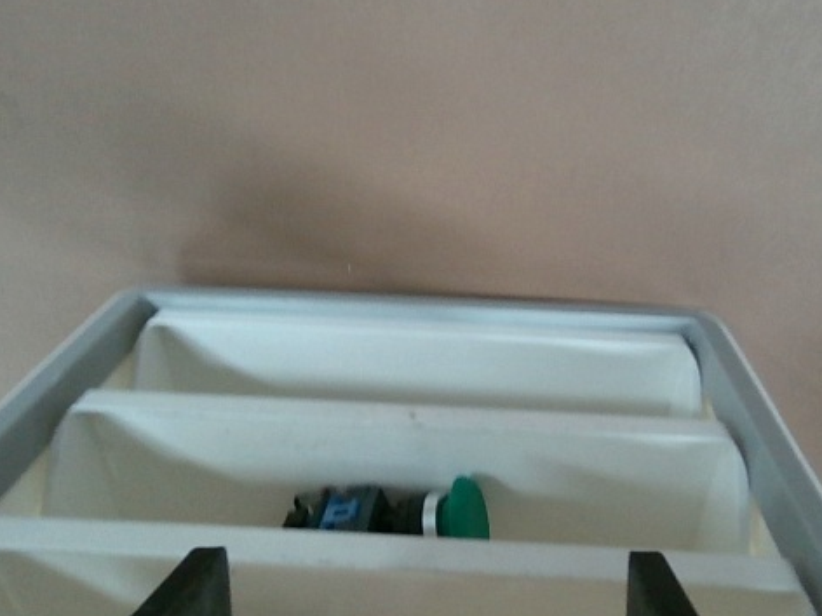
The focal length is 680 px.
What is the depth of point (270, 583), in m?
0.201
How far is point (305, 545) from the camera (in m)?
0.198
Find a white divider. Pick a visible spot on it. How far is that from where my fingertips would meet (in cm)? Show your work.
Where the fingertips would meet: at (429, 587), depth ≈ 16.4 cm
White divider: at (565, 477), depth ≈ 26.1 cm
Ahead = object depth - fingertip depth = 26.1 - 16.4 = 9.7 cm
Right of the fingertips ≈ 4.6 cm
Down from the fingertips ≈ -0.6 cm
Total distance = sqrt(ahead^2 + right^2 + down^2) = sqrt(9.7^2 + 4.6^2 + (-0.6)^2) = 10.8 cm
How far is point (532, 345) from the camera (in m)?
0.309
